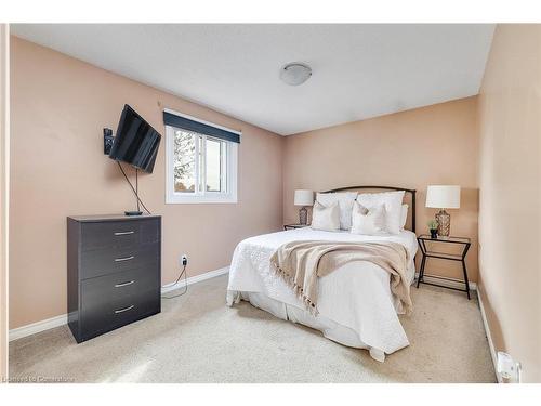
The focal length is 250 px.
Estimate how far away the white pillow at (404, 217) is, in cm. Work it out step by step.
Edges: (405, 203), (401, 230)
True size ≈ 35.5 cm
Size in the image = sqrt((405 - 401)^2 + (230 - 203)^2) = 27 px
Distance = focal length * true size / size in the image = 250 * 35.5 / 27 = 328.7 cm
